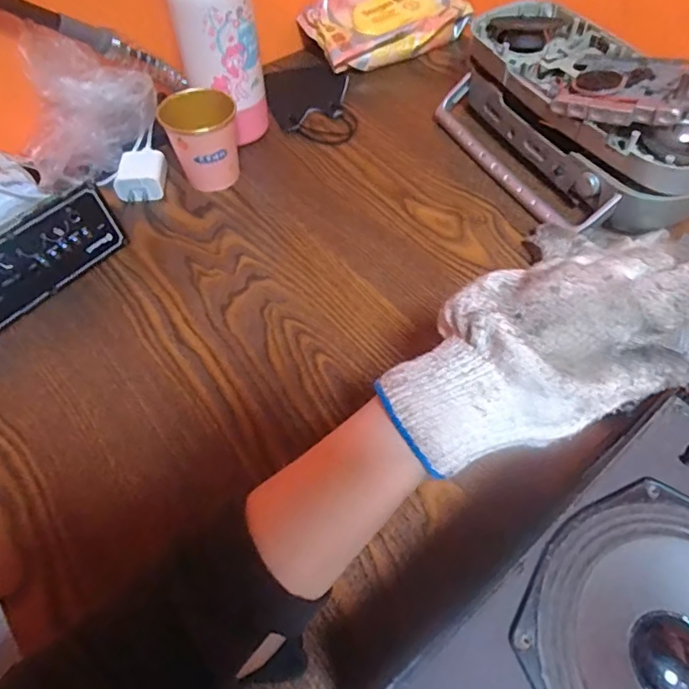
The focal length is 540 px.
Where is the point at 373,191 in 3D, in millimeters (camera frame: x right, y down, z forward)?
(28, -148, 509)

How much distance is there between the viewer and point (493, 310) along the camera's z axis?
0.237m

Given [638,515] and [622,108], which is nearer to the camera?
[638,515]

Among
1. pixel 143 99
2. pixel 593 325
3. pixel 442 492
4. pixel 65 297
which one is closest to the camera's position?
pixel 593 325

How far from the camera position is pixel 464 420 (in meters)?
0.233

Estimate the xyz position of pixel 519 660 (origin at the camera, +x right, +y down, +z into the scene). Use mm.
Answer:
(73, 130, 232)

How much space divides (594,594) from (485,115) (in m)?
0.468

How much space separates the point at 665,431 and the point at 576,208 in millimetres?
276

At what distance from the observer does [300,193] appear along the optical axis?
51.4cm

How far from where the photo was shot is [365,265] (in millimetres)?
462

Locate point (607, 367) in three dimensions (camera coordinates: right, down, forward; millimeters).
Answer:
(116, 10, 237)

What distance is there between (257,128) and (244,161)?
3.8 centimetres

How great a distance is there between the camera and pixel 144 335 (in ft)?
1.396

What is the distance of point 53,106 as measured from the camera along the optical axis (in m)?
0.471

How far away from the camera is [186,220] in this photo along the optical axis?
19.41 inches

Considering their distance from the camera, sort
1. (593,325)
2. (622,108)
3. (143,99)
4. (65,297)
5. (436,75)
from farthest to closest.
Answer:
1. (436,75)
2. (143,99)
3. (65,297)
4. (622,108)
5. (593,325)

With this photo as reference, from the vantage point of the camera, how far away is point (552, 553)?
252 millimetres

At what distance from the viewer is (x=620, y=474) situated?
10.72 inches

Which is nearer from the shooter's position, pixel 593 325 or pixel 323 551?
pixel 593 325

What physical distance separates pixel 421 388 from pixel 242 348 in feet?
0.688

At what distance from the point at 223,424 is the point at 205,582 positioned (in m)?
0.101

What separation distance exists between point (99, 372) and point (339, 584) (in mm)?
233

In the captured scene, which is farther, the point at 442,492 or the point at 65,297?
the point at 65,297
